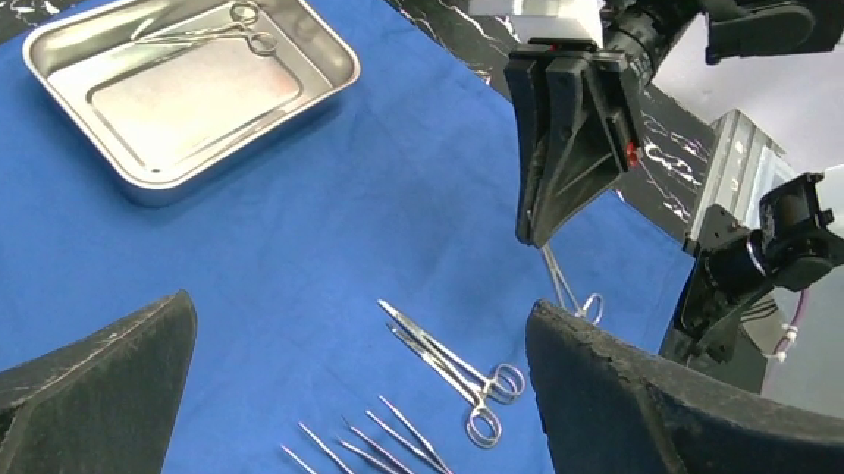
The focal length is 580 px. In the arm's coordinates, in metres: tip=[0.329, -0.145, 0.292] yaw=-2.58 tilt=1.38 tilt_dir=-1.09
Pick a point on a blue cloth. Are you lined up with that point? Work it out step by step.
Blue cloth: pixel (385, 203)
Where the gripper would land if it went straight down: (205, 453)
Gap right in the picture ≈ 0.127 m
Gap up in the picture ≈ 0.217 m
Picture right, in the arm's axes = (cos(yaw), sin(yaw)) = (cos(-2.58), sin(-2.58)) = (-0.846, -0.533)
Picture up, in the arm's axes = (-sin(yaw), cos(yaw)) = (0.533, -0.846)
Move = gap right × picture right + gap up × picture up = 0.127 × (-0.846, -0.533) + 0.217 × (0.533, -0.846) = (0.008, -0.251) m
New position = tip + move = (0.329, -0.145) + (0.008, -0.251) = (0.337, -0.396) m
Length of the move = √(0.008² + (-0.251)²) = 0.251 m
Lined up (within 0.02 m)? 0.251 ≥ 0.02, so no
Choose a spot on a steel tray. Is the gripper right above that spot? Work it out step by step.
Steel tray: pixel (163, 110)
Where the gripper would land if it went straight down: (205, 453)
Gap right in the picture ≈ -0.069 m
Gap up in the picture ≈ 0.263 m
Picture right, in the arm's axes = (cos(yaw), sin(yaw)) = (cos(-2.58), sin(-2.58)) = (-0.846, -0.533)
Picture up, in the arm's axes = (-sin(yaw), cos(yaw)) = (0.533, -0.846)
Move = gap right × picture right + gap up × picture up = -0.069 × (-0.846, -0.533) + 0.263 × (0.533, -0.846) = (0.199, -0.186) m
New position = tip + move = (0.329, -0.145) + (0.199, -0.186) = (0.528, -0.331) m
Length of the move = √(0.199² + (-0.186)²) = 0.272 m
Lined up (within 0.02 m)? 0.272 ≥ 0.02, so no
